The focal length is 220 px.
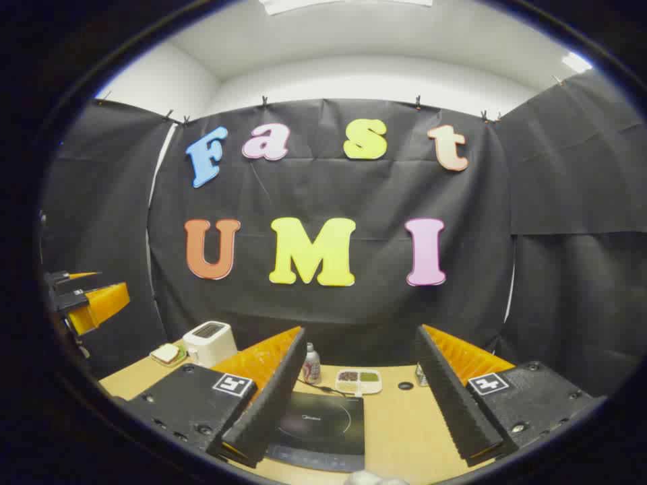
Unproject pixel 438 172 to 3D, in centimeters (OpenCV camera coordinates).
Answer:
(53.3, -39.0, 88.4)

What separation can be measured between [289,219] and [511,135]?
1335 mm

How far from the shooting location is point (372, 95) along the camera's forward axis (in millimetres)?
1045

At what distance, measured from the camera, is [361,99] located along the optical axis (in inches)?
40.30

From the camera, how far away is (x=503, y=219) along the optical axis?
2.533 ft

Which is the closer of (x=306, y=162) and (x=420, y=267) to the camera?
(x=420, y=267)

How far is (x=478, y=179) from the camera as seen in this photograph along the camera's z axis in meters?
0.82

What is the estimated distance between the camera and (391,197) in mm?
901

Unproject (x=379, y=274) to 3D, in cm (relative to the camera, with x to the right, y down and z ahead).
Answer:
(22.6, 14.8, 85.5)

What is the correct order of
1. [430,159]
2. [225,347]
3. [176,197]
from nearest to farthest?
[225,347] < [430,159] < [176,197]

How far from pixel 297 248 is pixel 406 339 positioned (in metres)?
0.65

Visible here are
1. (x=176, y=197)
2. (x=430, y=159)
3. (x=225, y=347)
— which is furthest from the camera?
(x=176, y=197)

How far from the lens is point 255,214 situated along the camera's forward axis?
964 millimetres

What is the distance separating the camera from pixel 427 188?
2.890 feet

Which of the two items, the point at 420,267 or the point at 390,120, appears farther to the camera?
the point at 390,120

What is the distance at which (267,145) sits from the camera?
1.02 metres

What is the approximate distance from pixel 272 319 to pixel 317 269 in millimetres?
330

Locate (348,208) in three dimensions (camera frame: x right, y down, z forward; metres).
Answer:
(0.107, -0.167, 0.927)

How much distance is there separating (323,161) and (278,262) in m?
0.56

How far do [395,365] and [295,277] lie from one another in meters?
0.64

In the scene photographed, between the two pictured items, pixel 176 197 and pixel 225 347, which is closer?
pixel 225 347

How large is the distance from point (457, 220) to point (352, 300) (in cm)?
60.2

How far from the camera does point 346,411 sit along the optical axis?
42.3 cm
